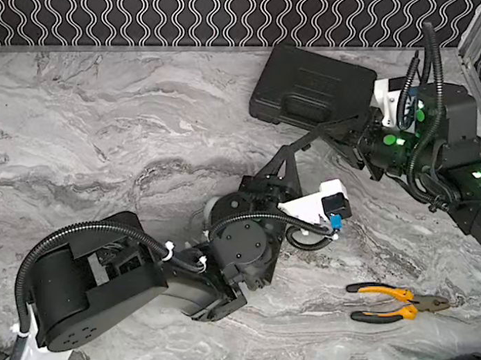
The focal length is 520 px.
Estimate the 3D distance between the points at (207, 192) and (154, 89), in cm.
28.2
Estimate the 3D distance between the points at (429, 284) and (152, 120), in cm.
60.5
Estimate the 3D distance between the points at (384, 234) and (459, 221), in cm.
38.4
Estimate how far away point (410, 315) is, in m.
0.837
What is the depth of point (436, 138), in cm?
61.7
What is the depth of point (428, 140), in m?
0.624
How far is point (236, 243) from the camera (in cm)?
63.9
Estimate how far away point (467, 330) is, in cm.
83.9
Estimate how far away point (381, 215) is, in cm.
96.5
